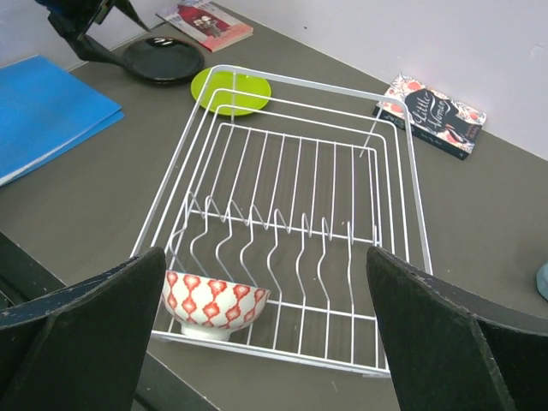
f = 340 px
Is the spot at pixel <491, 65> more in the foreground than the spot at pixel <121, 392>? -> No.
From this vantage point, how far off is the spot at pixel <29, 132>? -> Around 531 millimetres.
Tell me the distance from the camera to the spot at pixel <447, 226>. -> The camera is 538 millimetres from the spot at pixel <447, 226>.
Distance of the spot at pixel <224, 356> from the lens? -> About 387 millimetres from the camera.
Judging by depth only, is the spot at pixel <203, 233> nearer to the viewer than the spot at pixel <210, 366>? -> No.
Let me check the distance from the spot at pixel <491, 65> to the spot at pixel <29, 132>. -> Just about 816 millimetres.
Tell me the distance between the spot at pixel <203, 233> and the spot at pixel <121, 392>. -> That's roughly 369 millimetres.
